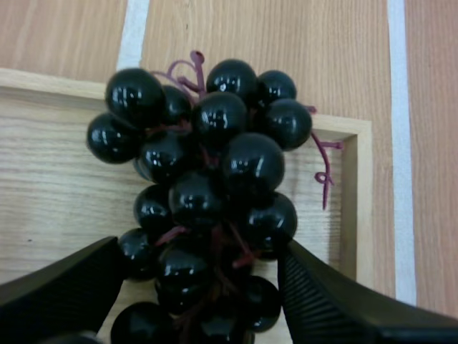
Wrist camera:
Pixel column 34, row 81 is 23 millimeters above the tabletop.
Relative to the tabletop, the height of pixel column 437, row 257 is 0 millimeters.
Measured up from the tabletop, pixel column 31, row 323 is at 71 millimeters.
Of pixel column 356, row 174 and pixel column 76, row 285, pixel column 76, row 285 is higher.
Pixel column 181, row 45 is 0 millimeters above the tabletop.
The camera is 146 millimeters above the tabletop.
